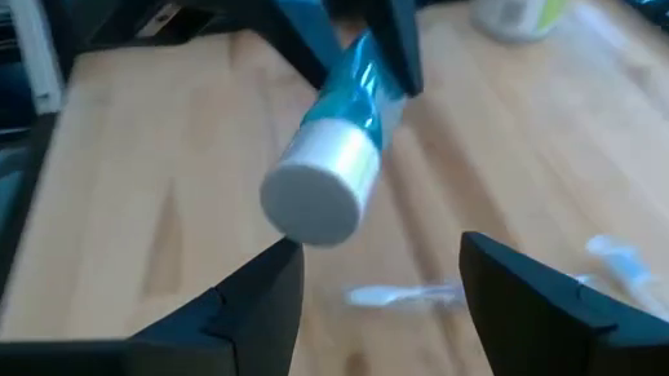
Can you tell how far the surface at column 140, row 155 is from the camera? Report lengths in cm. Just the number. 41.4
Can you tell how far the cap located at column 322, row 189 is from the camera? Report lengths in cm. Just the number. 8.4
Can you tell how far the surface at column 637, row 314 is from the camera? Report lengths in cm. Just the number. 6.2
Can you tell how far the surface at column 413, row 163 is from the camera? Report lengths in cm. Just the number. 39.5
